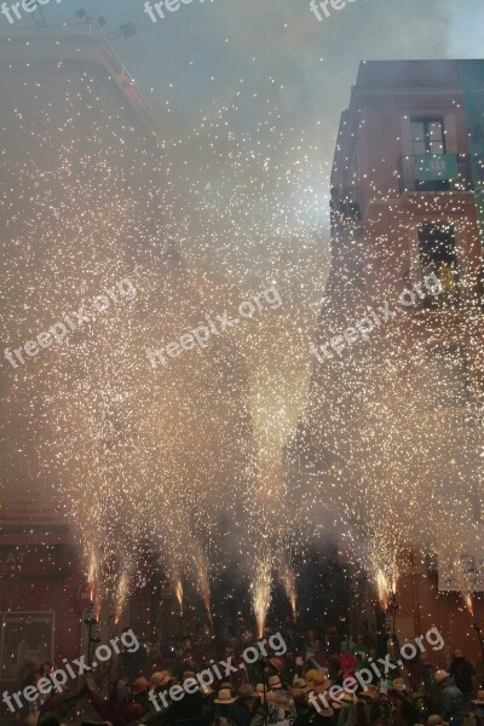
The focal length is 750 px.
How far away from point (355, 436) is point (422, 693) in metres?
8.61

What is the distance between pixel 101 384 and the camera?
19281mm

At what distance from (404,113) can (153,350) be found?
391 inches

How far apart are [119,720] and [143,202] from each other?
93.1ft

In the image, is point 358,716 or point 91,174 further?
point 91,174

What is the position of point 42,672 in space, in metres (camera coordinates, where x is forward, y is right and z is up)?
(10.38, -2.76, -4.28)

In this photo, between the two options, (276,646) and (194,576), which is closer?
(276,646)

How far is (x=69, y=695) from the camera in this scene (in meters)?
7.31

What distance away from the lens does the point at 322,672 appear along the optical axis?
9305mm

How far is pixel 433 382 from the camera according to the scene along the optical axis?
15.1 m

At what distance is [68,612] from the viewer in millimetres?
16328

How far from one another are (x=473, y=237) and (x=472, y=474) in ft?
17.3

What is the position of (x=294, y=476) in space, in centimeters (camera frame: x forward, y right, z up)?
(2914, 205, -440)

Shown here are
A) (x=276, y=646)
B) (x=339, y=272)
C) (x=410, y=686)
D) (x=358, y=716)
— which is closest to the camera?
(x=358, y=716)

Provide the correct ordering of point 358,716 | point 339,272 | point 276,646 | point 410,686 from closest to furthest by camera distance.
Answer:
point 358,716
point 410,686
point 276,646
point 339,272

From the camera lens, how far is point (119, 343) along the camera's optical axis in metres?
20.8

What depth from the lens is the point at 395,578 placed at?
14516mm

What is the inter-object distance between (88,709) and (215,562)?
1917 cm

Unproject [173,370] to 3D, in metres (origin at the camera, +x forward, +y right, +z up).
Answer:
(26.42, -2.41, -0.28)

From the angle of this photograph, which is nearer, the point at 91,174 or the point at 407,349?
the point at 407,349

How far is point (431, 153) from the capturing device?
16.6 metres

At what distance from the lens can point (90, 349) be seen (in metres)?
20.0

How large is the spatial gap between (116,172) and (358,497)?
23.3m
